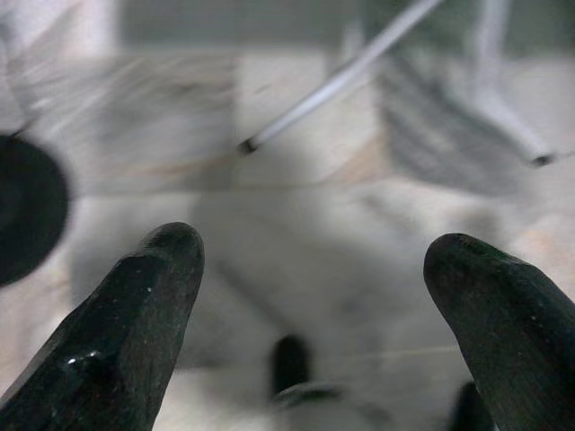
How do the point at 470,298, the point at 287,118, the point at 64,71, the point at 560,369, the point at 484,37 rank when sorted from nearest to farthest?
1. the point at 560,369
2. the point at 470,298
3. the point at 484,37
4. the point at 287,118
5. the point at 64,71

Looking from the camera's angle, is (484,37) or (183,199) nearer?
(484,37)

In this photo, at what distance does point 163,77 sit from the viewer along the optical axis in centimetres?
79.0

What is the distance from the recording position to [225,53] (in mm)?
806

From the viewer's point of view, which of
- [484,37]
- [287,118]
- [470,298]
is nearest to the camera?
[470,298]

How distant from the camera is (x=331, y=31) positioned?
817 mm

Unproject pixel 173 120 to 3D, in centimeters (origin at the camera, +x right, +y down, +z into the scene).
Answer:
(-24.8, -19.9, 76.7)

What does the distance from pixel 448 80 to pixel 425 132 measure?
0.494ft

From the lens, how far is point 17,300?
0.61 metres

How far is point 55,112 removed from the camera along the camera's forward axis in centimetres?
74.2

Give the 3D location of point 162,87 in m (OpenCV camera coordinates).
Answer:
(-0.280, -0.276, 0.784)

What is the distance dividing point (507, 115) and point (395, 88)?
0.22 meters

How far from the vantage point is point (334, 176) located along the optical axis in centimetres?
69.8

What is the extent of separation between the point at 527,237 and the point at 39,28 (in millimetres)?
1106

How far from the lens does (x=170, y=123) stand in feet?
2.51

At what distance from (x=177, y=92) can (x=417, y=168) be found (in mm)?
527

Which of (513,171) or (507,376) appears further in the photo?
(513,171)

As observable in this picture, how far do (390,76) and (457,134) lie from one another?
18.8 cm

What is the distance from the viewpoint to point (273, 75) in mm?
785

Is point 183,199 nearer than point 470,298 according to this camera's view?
No

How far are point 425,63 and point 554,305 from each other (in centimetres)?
85.7

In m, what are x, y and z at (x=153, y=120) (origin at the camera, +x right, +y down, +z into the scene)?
(-0.291, -0.199, 0.765)

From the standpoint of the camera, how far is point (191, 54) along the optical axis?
0.81m
